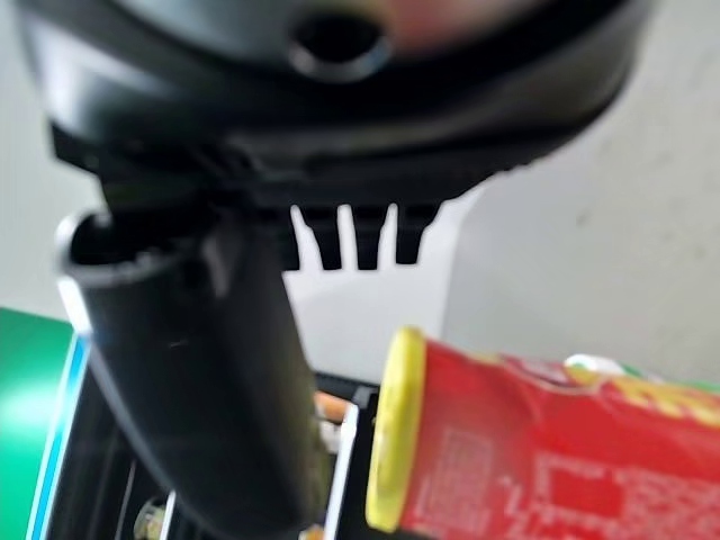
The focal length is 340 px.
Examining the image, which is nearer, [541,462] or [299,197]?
[299,197]

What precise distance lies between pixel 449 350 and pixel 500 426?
24 millimetres

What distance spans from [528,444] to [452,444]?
0.071ft

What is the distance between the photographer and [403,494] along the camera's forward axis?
3.62 inches

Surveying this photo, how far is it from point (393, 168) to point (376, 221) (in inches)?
2.31

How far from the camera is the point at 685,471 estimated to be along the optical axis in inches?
3.46

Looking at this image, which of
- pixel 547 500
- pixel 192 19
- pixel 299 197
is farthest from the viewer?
pixel 547 500

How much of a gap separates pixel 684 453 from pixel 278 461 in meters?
0.107

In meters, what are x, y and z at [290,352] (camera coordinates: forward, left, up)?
(0.075, 0.015, -0.016)

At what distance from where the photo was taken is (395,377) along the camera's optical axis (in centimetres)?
9.9

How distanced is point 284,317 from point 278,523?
5.1cm

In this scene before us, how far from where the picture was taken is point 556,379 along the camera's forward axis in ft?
0.350

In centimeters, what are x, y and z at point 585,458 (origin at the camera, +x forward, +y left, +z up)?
(9.3, -6.2, -4.8)

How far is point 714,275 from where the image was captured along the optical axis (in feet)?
0.774

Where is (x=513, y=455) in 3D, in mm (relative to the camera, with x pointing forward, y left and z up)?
(93, -42, -47)

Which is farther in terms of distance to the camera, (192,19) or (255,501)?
(255,501)

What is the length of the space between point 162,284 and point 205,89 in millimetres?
29

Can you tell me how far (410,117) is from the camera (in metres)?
0.051

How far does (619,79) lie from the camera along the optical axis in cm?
6.7

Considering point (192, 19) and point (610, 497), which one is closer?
point (192, 19)

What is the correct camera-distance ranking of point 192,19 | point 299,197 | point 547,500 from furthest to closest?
1. point 547,500
2. point 299,197
3. point 192,19

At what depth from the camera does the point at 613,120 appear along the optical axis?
400mm

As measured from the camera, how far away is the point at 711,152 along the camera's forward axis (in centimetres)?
25.3
